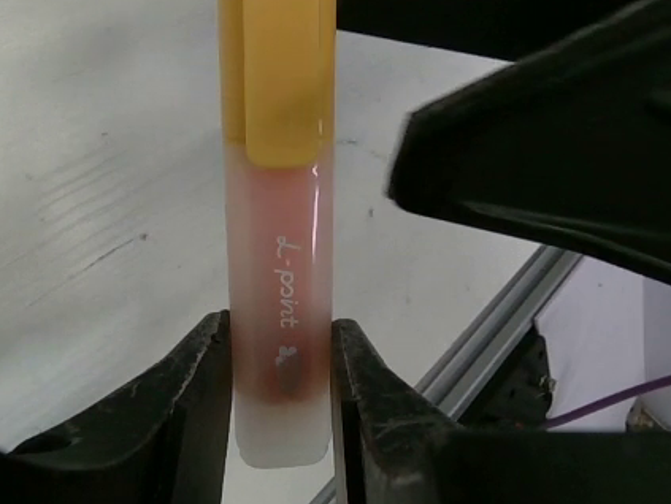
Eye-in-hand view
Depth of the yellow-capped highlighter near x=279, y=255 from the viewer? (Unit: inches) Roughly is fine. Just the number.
5
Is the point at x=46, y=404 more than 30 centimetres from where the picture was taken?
no
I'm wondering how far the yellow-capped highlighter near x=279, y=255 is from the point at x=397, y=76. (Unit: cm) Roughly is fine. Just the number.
18
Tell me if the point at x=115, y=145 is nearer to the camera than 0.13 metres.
no
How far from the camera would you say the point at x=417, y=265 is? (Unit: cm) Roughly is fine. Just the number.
32
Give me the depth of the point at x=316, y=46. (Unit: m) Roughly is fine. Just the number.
0.12
